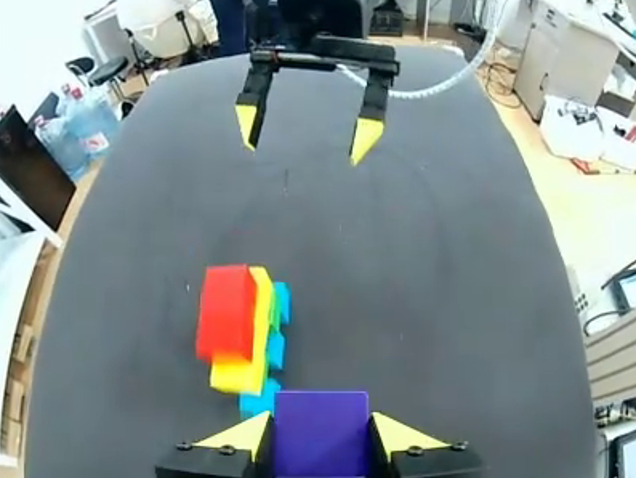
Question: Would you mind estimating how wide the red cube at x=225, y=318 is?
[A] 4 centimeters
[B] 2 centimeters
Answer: A

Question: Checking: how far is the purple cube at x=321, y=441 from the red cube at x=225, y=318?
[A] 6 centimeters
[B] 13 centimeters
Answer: B

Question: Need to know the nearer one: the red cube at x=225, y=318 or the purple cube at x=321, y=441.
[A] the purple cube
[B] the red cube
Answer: A

